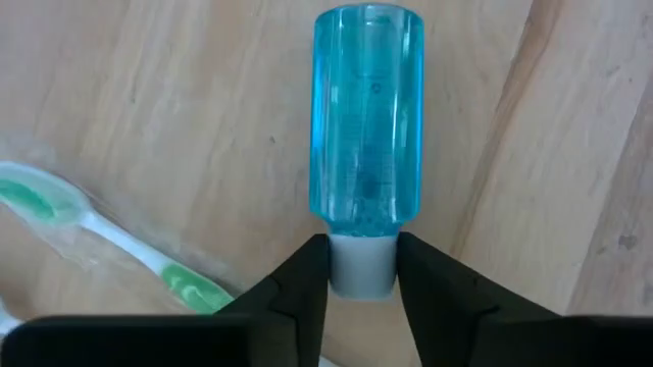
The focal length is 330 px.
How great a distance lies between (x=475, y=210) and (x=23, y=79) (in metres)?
0.173

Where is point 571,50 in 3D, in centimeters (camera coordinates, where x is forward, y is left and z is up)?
(11.7, -8.7, 4.9)

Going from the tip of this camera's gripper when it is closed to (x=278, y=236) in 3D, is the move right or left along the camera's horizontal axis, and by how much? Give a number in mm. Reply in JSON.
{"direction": "left", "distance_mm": 29}

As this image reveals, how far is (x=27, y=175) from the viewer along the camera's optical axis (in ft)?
0.380

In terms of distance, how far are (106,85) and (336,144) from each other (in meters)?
0.091

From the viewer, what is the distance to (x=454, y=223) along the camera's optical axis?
0.389 ft

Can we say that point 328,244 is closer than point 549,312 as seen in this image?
No

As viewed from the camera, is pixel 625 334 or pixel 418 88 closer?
pixel 625 334

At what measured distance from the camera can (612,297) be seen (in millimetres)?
118

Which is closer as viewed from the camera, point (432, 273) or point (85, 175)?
point (432, 273)

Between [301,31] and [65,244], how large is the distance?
0.117m

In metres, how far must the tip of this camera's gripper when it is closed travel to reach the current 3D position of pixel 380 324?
0.033

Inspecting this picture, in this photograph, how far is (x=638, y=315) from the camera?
0.117 metres

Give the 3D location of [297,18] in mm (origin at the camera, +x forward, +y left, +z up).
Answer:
(119, 12, 61)

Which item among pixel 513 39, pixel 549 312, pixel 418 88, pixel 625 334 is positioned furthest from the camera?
pixel 513 39

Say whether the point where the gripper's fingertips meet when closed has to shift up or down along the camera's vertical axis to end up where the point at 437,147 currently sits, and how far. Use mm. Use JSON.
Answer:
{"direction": "up", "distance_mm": 33}

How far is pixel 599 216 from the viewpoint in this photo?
117 millimetres

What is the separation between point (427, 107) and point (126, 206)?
11.6 cm

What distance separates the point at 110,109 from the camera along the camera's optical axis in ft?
0.396

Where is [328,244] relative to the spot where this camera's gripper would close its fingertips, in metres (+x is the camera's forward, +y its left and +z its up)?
(-0.013, 0.010, 0.002)

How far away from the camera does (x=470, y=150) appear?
11.8cm

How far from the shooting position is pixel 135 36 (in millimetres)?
120

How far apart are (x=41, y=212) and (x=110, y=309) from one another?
0.138 ft

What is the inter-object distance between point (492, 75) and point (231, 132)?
0.096 meters

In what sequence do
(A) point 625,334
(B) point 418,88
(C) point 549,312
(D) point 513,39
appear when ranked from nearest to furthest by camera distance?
(A) point 625,334 → (C) point 549,312 → (B) point 418,88 → (D) point 513,39

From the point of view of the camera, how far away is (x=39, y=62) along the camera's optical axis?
121mm

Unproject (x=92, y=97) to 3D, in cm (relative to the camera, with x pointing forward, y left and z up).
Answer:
(12.1, 8.7, 3.3)
